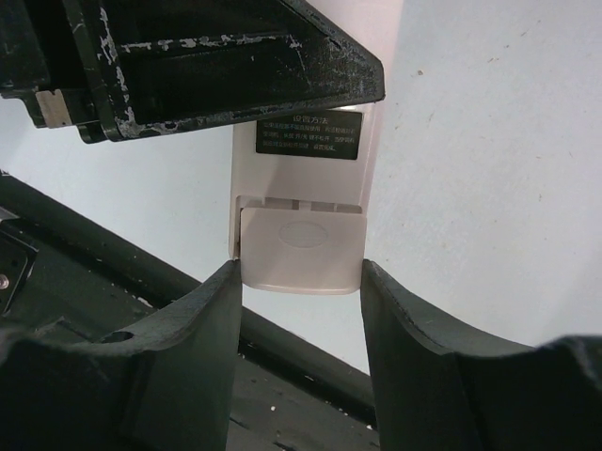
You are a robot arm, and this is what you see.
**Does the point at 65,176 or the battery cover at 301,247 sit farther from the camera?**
I'd go with the point at 65,176.

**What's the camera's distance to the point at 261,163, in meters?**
It's 0.133 m away.

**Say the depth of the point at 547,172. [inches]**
Approximately 11.9 in.

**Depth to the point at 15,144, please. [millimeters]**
Roughly 326 mm.

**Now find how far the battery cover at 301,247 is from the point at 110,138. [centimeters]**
Straight line: 7.4 cm.

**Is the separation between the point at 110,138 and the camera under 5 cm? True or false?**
False

